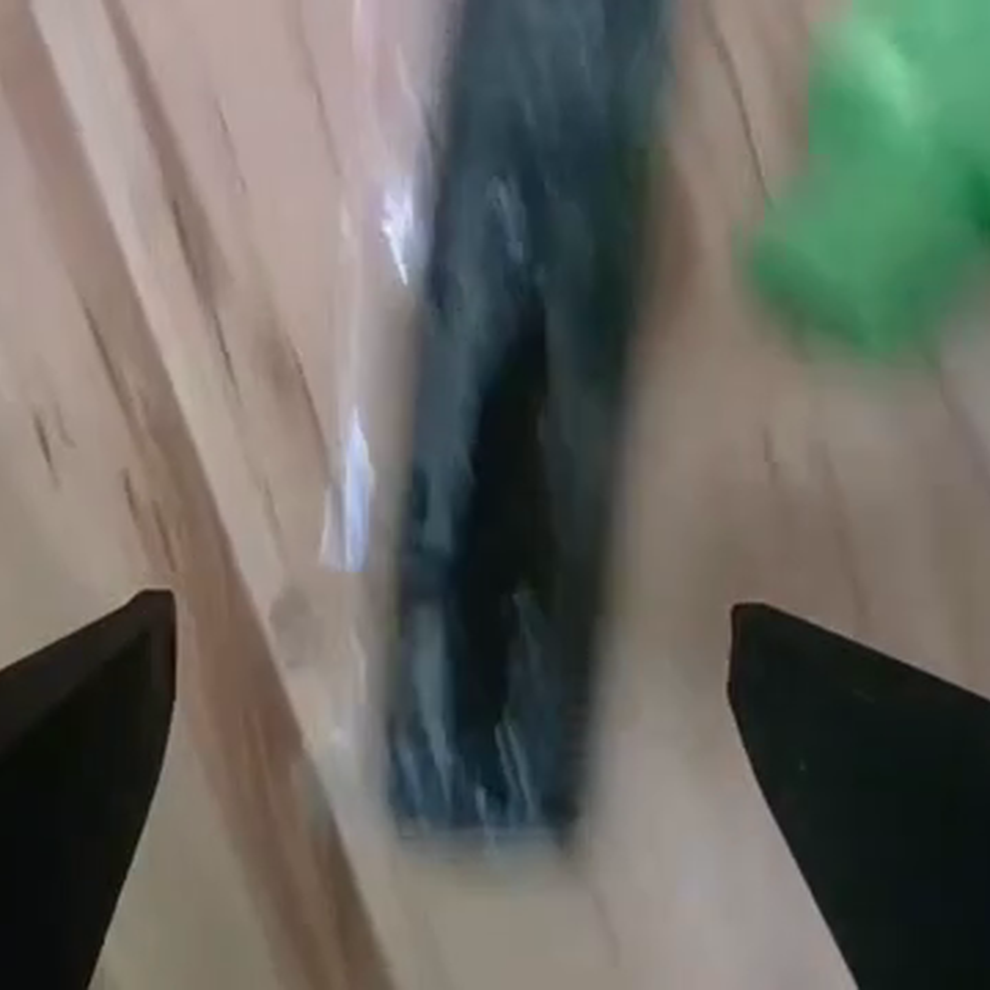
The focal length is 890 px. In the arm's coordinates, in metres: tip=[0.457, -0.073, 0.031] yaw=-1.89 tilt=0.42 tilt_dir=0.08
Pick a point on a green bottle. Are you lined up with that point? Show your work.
Green bottle: pixel (974, 125)
Going straight down, the gripper lands at: (460, 653)
Error right in the picture ≈ 0.052 m
Error up in the picture ≈ 0.054 m
Picture right, in the arm's axes = (cos(yaw), sin(yaw)) = (cos(-1.89), sin(-1.89)) = (-0.314, -0.949)
Picture up, in the arm's axes = (-sin(yaw), cos(yaw)) = (0.949, -0.314)
Move = error right × picture right + error up × picture up = 0.052 × (-0.314, -0.949) + 0.054 × (0.949, -0.314) = (0.035, -0.066) m
New position = tip + move = (0.457, -0.073) + (0.035, -0.066) = (0.492, -0.139) m
Length of the move = √(0.035² + (-0.066)²) = 0.075 m
Lined up (within 0.02 m)? 0.075 ≥ 0.02, so no
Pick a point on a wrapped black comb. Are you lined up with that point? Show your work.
Wrapped black comb: pixel (521, 468)
Going straight down, the gripper lands at: (460, 653)
Error right in the picture ≈ 0.008 m
Error up in the picture ≈ 0.024 m
Picture right, in the arm's axes = (cos(yaw), sin(yaw)) = (cos(-1.89), sin(-1.89)) = (-0.314, -0.949)
Picture up, in the arm's axes = (-sin(yaw), cos(yaw)) = (0.949, -0.314)
Move = error right × picture right + error up × picture up = 0.008 × (-0.314, -0.949) + 0.024 × (0.949, -0.314) = (0.020, -0.015) m
New position = tip + move = (0.457, -0.073) + (0.020, -0.015) = (0.477, -0.088) m
Length of the move = √(0.020² + (-0.015)²) = 0.025 m
Lined up (within 0.02 m)? 0.025 ≥ 0.02, so no
